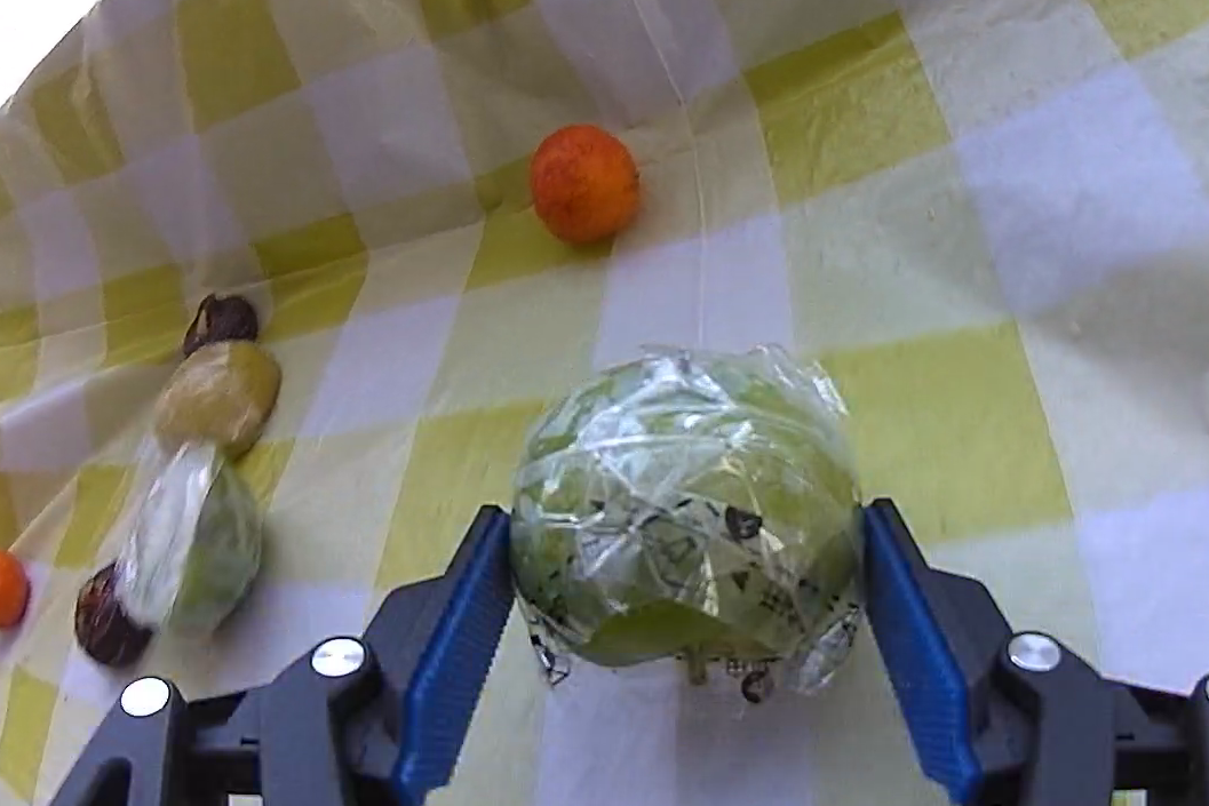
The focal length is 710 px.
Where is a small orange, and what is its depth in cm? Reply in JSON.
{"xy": [587, 182], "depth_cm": 21.3}
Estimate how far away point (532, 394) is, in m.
0.197
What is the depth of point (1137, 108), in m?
0.148
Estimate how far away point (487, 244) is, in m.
0.256
